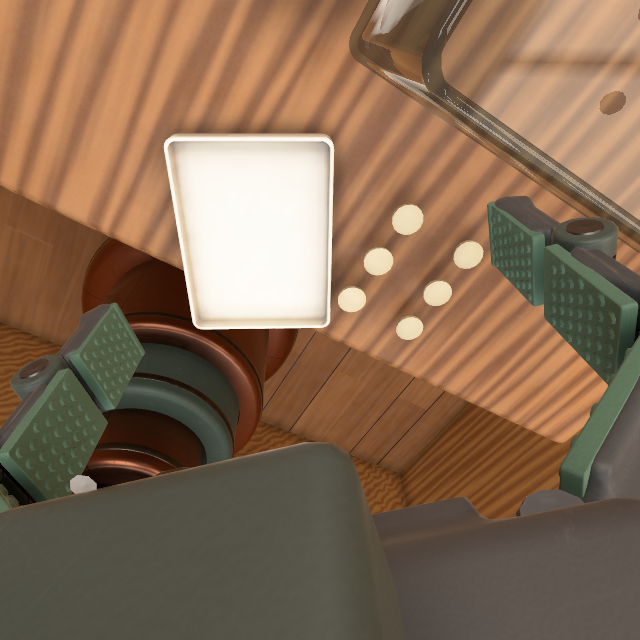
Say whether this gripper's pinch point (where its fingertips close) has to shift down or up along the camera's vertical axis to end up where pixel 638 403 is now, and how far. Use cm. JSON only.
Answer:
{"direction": "down", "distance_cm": 2.8}

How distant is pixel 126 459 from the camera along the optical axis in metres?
0.629

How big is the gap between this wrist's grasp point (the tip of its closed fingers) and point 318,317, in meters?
0.243

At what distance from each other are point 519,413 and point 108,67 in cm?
48.7

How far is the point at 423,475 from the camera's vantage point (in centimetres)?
156.1

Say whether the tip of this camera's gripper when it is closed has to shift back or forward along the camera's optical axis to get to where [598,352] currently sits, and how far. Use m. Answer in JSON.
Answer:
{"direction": "back", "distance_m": 0.062}

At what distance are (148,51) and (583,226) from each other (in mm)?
301

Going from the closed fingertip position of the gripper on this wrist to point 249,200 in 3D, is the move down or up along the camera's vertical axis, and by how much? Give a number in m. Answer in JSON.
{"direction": "up", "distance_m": 0.079}

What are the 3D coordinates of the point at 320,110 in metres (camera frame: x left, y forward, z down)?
(0.000, 0.328, -0.150)

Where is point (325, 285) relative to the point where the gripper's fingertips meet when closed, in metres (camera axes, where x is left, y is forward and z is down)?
(-0.011, 0.227, -0.016)

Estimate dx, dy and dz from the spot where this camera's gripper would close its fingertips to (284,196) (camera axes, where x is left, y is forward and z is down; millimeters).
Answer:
(21, 186, -82)

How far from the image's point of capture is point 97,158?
34.0 centimetres

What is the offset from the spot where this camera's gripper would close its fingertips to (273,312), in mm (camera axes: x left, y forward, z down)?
(36, 241, 7)

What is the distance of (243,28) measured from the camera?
0.300 m

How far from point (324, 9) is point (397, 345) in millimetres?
278

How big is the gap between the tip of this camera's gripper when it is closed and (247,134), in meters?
0.201

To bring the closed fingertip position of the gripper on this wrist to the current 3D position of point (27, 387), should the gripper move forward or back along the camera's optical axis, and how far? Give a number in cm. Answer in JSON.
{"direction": "back", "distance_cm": 3.7}

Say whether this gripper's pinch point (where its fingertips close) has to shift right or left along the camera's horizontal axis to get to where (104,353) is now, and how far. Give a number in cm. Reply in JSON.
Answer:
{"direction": "left", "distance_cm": 6.7}

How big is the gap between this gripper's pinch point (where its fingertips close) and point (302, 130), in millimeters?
206

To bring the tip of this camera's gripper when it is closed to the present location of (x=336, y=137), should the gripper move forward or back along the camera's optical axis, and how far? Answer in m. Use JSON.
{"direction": "forward", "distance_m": 0.167}
